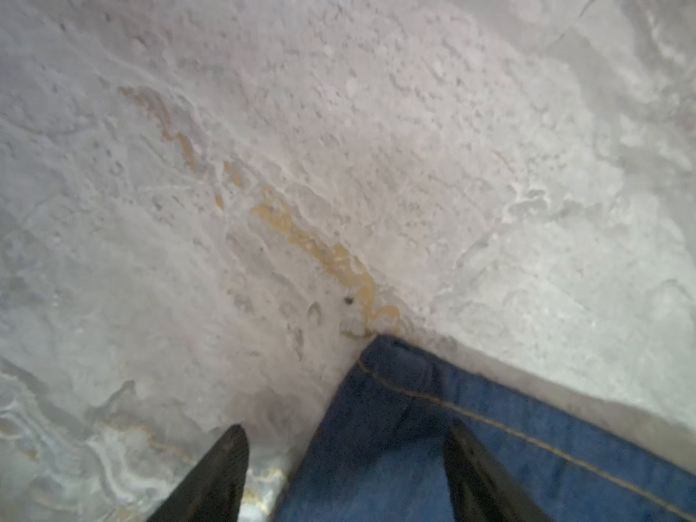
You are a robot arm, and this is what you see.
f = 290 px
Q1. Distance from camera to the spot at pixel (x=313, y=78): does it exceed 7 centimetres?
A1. yes

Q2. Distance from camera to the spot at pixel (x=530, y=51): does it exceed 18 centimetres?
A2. no

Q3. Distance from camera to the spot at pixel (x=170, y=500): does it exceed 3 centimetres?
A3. yes

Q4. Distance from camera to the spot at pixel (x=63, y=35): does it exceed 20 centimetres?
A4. no

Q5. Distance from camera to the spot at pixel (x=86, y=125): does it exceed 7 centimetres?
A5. yes

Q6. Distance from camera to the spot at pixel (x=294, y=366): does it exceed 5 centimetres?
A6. yes

